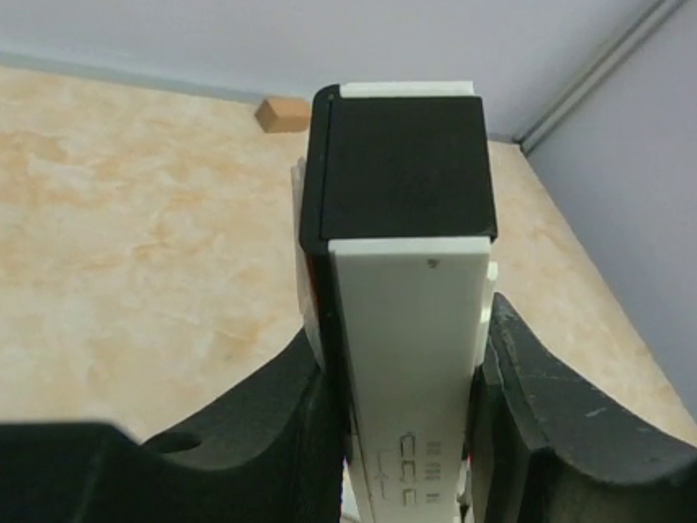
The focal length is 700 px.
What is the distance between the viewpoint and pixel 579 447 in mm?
68

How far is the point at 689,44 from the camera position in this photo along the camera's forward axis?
0.836m

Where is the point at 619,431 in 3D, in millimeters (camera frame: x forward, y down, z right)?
(76, 19, 30)

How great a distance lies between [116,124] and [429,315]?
21.22 inches

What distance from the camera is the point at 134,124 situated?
1.934 feet

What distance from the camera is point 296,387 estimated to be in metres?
0.094

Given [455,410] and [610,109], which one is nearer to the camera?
[455,410]

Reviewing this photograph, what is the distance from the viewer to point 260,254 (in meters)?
0.579

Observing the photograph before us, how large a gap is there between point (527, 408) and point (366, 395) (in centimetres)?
3.0

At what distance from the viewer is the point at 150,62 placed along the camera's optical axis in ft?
2.060

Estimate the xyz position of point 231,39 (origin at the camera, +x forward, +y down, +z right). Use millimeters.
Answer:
(644, -203, -106)

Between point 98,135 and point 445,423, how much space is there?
1.666 ft

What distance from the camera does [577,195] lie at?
0.970m

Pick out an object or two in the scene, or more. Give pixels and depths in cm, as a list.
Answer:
- white remote (410, 332): 9.4 cm

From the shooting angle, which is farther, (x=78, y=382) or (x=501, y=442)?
(x=78, y=382)

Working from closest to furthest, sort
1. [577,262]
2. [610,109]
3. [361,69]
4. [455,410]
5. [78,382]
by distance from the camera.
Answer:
[455,410]
[78,382]
[361,69]
[577,262]
[610,109]

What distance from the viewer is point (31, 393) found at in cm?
41.9

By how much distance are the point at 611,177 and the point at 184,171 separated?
60.1 cm
